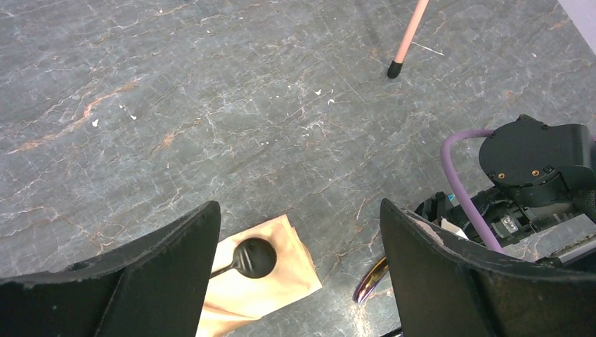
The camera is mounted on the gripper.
<question>Is it more than 90 cm from the camera to the case at pixel (280, 284)?
A: Yes
B: No</question>
<answer>B</answer>
<question>camera distance: the spot at pixel (360, 269) less than the spot at pixel (503, 61)?
A: No
B: Yes</question>
<answer>B</answer>
<question>Judge whether the spot at pixel (282, 282) lies more than 80 cm away from the camera.
A: No
B: Yes</question>
<answer>A</answer>
<question>Measure the straight-line distance from the spot at pixel (267, 113) to the case at pixel (280, 284).
A: 23.8 cm
B: 50.2 cm</question>
<answer>A</answer>
